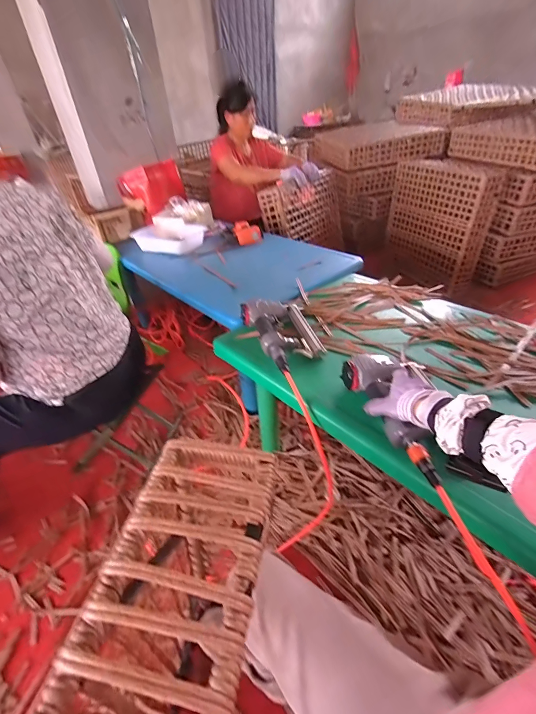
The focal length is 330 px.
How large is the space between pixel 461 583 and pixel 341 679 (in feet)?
1.84

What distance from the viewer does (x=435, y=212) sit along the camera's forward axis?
6.073 feet

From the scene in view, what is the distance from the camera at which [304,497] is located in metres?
0.97

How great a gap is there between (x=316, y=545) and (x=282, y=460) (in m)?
0.26

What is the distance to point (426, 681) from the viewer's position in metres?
0.38

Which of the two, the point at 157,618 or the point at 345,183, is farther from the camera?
the point at 345,183

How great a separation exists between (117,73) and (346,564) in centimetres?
209.1

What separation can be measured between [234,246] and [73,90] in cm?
97.0

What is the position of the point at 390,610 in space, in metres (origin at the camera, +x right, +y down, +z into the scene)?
(0.276, 0.569, 0.745)

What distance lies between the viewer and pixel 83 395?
0.86m

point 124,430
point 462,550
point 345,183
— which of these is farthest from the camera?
point 345,183

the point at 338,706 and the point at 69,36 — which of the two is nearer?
the point at 338,706

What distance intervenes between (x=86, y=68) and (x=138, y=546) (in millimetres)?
1919

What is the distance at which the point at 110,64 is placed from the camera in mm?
1470

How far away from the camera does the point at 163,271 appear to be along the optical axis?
4.120 feet

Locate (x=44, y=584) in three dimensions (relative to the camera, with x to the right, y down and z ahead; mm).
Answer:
(-569, 580, 837)

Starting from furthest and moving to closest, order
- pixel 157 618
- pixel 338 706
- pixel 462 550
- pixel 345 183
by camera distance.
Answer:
pixel 345 183
pixel 462 550
pixel 338 706
pixel 157 618

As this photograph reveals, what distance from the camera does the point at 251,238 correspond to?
1417mm

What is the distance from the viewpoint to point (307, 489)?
0.99 meters

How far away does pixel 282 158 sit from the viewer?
2.03 m

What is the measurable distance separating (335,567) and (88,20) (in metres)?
2.16

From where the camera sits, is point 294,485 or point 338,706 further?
point 294,485

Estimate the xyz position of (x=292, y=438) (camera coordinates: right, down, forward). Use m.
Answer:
(0.085, 0.290, 1.187)
